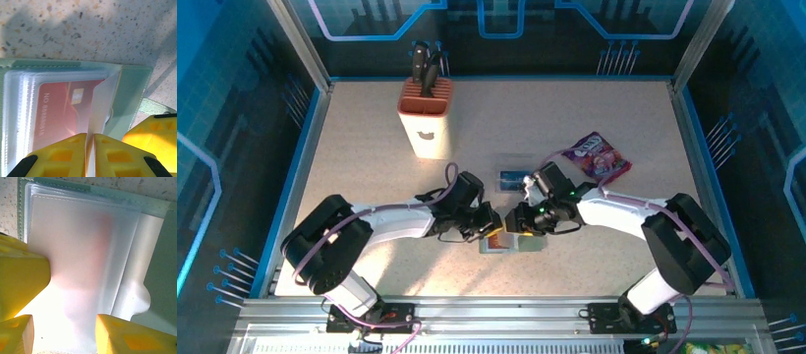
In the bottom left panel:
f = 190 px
[INFO] the card holder at (75,245) lateral offset from jaws: 0.006 m to the right
[INFO] TCP to the card holder at (75,245) along tool axis: 0.022 m
